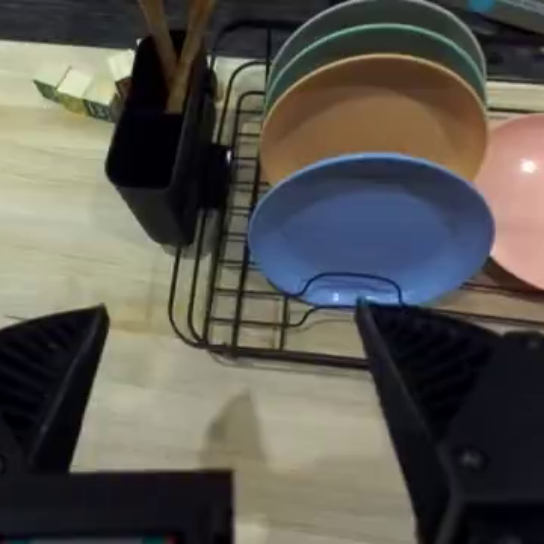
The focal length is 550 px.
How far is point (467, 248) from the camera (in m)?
0.412
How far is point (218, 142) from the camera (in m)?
0.547
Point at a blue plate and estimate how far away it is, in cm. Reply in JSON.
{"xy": [370, 228], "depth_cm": 42.1}
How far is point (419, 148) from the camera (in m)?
0.452
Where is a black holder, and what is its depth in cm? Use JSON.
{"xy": [162, 153], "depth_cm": 48.7}
